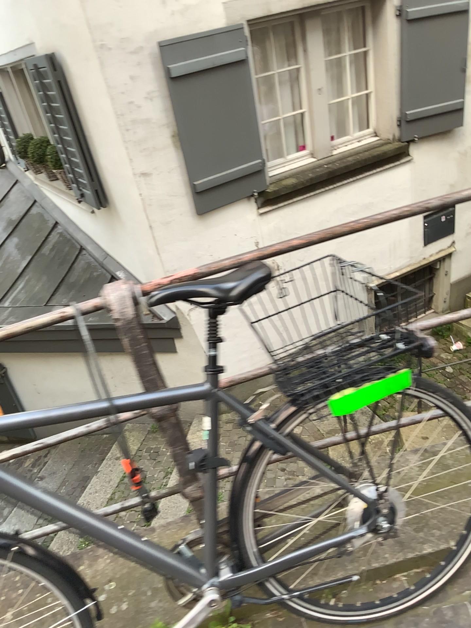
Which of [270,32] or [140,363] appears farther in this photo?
[270,32]

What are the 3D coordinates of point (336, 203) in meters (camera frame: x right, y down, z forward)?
(0.88, -0.96, 4.61)

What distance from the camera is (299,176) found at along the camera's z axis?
4.45 m

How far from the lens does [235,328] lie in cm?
468

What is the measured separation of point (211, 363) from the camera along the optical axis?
1305 mm

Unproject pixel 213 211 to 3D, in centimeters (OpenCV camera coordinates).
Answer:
(-18, -79, 409)

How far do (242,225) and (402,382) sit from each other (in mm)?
3325

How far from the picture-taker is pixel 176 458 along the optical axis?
4.51ft

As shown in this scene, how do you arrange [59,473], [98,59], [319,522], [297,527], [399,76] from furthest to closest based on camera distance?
[59,473]
[399,76]
[98,59]
[319,522]
[297,527]

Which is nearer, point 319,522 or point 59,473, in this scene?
point 319,522

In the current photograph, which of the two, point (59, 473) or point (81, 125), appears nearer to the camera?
point (81, 125)

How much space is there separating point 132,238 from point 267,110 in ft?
5.06

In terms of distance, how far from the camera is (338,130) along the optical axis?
4750 mm

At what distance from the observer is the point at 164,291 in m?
1.19

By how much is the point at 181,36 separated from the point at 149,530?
3.12 meters

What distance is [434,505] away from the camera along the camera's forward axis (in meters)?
1.60

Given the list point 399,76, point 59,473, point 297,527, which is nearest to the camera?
point 297,527

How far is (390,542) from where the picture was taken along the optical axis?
1550mm

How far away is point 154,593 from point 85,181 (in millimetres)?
3781

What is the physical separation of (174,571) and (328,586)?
48cm

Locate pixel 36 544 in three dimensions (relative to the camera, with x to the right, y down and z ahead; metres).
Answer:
(-0.48, 0.56, 1.26)

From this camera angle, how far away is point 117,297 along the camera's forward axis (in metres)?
1.17

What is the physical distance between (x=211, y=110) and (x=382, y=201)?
1.76m
